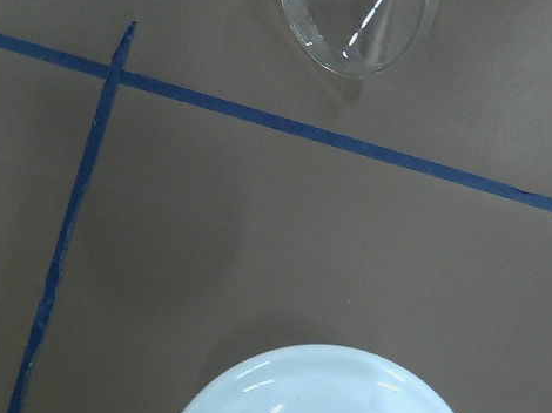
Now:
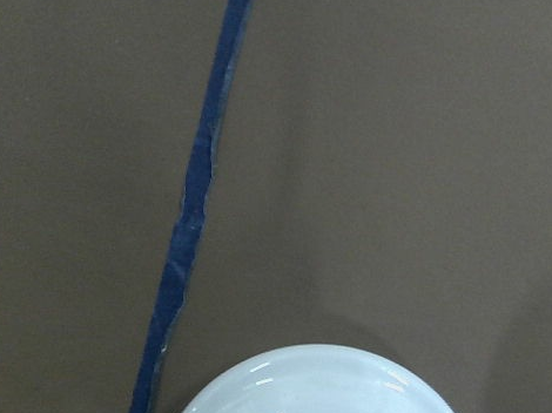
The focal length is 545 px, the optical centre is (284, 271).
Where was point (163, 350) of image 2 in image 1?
[30, 364]
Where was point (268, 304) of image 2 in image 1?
[84, 342]
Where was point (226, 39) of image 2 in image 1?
[69, 213]
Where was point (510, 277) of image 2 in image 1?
[207, 332]
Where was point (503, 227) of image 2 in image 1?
[203, 307]
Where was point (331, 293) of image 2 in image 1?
[116, 338]
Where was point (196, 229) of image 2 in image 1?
[50, 304]
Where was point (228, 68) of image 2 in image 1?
[70, 227]
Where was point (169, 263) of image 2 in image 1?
[35, 320]
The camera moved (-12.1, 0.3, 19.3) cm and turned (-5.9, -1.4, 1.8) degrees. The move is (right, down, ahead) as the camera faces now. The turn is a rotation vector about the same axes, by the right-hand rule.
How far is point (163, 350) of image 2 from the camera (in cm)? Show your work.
In image 1: (30, 364)
Lens distortion: small
With the camera's turn undone = (30, 364) rotated by (5.9, 1.4, -1.8) degrees = (51, 314)
Disparity in x = 51 − 163 = -112 px
Pixels from centre = 51 − 284 = -233 px
Depth = (focal length × move right − pixels from centre × move ahead) ÷ disparity = (545 × (-12.1) − (-233) × 19.3) ÷ (-112) = (-6594.5 − (-4496.9)) ÷ (-112) = -2097.6 ÷ (-112) = 18.7 cm
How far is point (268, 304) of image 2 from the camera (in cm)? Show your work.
In image 1: (84, 342)
Lens distortion: small
With the camera's turn undone = (84, 342) rotated by (5.9, 1.4, -1.8) degrees = (102, 291)
Disparity in x = 102 − 268 = -166 px
Pixels from centre = 102 − 284 = -182 px
Depth = (focal length × move right − pixels from centre × move ahead) ÷ disparity = (545 × (-12.1) − (-182) × 19.3) ÷ (-166) = (-6594.5 − (-3512.6)) ÷ (-166) = -3081.9 ÷ (-166) = 18.6 cm
